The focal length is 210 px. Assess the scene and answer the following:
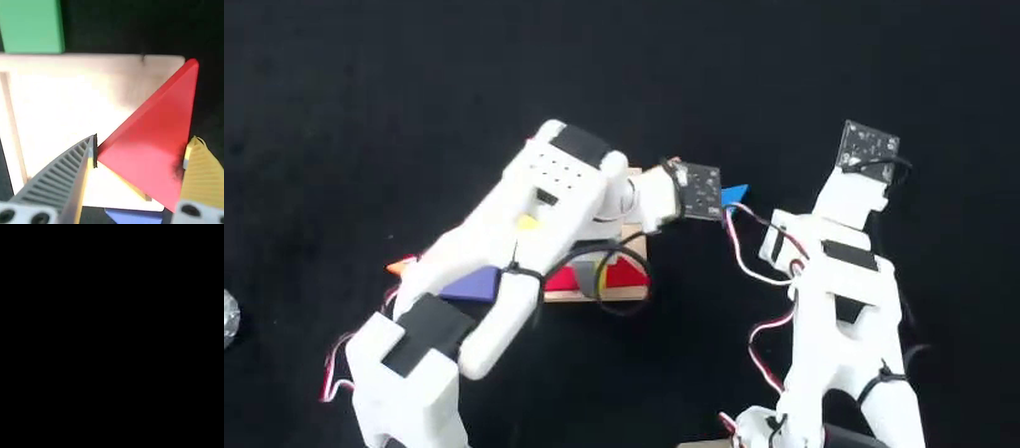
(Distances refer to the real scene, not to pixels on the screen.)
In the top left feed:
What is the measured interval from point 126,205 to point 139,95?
96 millimetres

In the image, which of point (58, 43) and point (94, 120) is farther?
point (94, 120)

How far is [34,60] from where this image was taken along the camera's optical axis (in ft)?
0.431

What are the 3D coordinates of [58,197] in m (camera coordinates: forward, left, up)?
(0.081, 0.020, -0.032)

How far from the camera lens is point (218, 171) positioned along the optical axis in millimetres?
96

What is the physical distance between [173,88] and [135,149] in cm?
3.8

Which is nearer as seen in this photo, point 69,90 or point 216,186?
point 216,186

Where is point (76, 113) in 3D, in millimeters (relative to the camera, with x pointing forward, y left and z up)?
(147, 25, -1)

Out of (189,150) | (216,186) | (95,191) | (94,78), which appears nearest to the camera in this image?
(216,186)

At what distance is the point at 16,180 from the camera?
0.170 m

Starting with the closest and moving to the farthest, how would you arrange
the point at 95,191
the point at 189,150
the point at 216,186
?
the point at 216,186, the point at 189,150, the point at 95,191

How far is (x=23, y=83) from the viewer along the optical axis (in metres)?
0.141

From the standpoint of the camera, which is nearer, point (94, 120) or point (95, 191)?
point (94, 120)

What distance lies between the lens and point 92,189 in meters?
0.173

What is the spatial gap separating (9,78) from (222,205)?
137 millimetres

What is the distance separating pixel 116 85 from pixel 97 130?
0.121 ft

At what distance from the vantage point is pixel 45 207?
0.073 meters

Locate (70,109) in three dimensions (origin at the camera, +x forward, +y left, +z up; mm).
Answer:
(147, 29, 1)

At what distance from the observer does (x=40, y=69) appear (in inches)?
5.31

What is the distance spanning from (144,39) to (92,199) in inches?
5.15

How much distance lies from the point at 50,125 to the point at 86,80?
0.145 ft

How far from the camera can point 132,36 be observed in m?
0.125

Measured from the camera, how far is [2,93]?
0.469 ft
